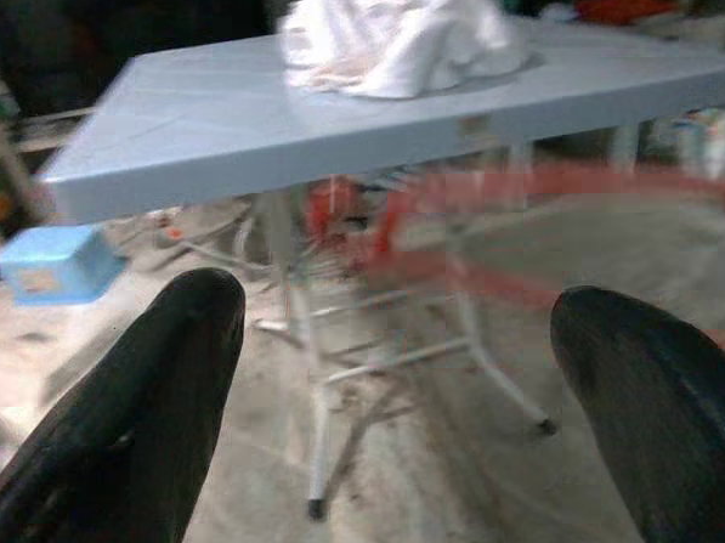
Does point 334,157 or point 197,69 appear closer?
point 334,157

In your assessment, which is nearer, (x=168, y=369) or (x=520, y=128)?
(x=168, y=369)

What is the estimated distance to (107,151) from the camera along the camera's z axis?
467 millimetres

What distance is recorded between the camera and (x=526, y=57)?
601 millimetres

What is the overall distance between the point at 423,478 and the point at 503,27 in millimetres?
786

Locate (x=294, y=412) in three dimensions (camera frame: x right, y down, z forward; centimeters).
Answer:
(-15.2, 31.9, 112.1)

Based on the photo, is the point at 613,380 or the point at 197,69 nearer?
the point at 613,380

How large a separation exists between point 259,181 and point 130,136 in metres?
0.17

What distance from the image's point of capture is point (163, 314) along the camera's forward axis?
7.7cm

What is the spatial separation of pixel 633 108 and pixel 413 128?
0.813 feet

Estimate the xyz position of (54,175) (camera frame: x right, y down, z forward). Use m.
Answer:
(-0.252, -0.078, 0.408)

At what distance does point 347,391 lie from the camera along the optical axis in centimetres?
116.0

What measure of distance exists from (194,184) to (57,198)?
0.11 m

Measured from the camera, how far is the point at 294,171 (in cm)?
45.3

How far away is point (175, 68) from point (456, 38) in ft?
1.73

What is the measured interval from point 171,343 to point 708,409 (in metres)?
0.07

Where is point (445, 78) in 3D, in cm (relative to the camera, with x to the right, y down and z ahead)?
(9.3, -21.5, 54.7)

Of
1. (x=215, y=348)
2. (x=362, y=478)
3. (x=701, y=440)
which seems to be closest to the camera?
(x=701, y=440)

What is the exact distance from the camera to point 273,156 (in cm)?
44.4

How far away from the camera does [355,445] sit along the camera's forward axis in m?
1.03

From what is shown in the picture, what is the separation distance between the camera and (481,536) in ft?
2.81

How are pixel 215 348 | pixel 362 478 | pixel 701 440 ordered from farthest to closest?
1. pixel 362 478
2. pixel 215 348
3. pixel 701 440

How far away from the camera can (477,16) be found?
1.881ft
